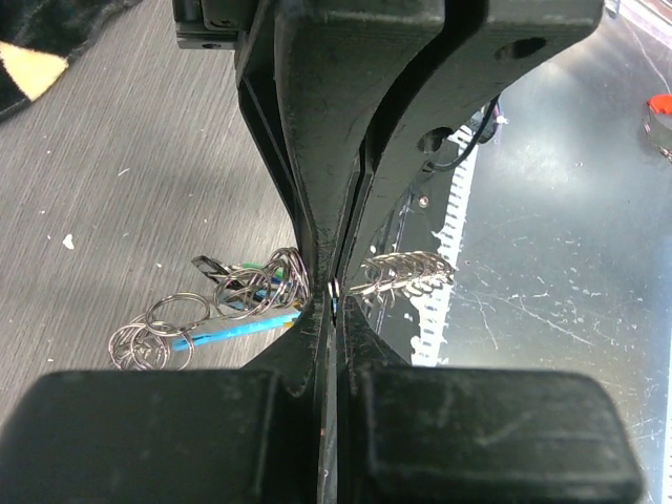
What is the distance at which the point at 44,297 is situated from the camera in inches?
11.19

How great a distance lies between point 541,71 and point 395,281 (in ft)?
1.480

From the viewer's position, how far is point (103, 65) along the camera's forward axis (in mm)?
319

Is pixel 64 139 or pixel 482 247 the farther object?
pixel 482 247

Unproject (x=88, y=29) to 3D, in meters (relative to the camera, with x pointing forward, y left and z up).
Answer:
(0.310, 0.189, 0.171)

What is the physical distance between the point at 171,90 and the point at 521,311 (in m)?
0.396

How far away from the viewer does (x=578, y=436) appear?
0.102ft

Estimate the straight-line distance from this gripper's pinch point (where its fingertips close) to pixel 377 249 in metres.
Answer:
0.238

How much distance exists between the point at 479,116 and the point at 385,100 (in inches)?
15.93

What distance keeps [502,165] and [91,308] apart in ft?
1.365

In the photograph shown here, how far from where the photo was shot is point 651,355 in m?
0.496

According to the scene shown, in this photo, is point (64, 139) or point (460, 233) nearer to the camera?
point (64, 139)

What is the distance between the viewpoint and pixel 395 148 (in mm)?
97

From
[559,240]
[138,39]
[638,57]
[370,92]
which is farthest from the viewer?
[638,57]

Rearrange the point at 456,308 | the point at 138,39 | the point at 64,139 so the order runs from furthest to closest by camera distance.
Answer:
the point at 456,308 > the point at 138,39 > the point at 64,139

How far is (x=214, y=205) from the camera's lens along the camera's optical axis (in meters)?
0.336

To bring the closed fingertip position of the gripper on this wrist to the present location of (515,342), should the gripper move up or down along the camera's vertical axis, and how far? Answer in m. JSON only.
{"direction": "down", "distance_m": 0.075}

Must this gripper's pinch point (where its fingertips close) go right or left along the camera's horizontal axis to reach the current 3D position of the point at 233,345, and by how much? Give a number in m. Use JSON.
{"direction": "left", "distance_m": 0.079}

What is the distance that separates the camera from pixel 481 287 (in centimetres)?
41.8

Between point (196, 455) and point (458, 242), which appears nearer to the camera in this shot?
point (196, 455)

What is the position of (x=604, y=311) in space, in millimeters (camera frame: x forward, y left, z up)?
(477, -314, -67)

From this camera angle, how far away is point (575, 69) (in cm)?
52.0

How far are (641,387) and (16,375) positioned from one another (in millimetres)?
617

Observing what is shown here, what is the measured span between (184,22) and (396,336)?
31.1cm

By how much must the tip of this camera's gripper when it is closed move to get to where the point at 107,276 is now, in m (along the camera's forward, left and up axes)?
(0.151, 0.166, 0.000)

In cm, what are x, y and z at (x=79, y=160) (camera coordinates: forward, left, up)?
(30.4, 19.2, 7.0)

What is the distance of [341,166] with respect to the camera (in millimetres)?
98
